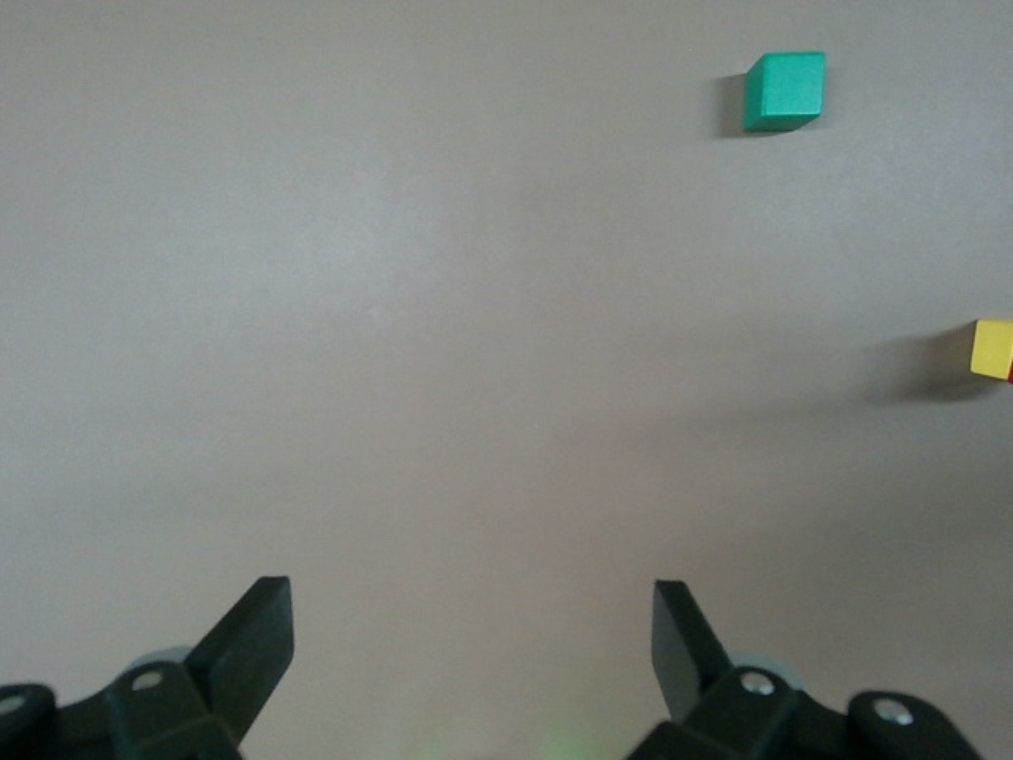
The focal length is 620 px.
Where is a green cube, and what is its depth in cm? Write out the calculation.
Location: (785, 79)
Edges: (785, 53), (785, 130)
Size in the image = 130 − 53 = 77 px
Real size ≈ 6.1 cm
Depth = focal length × real size / size in the image = 620 × 6.1 / 77 = 49.1 cm
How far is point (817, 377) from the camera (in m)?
0.58
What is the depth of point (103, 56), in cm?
57.3
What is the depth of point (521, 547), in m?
0.63
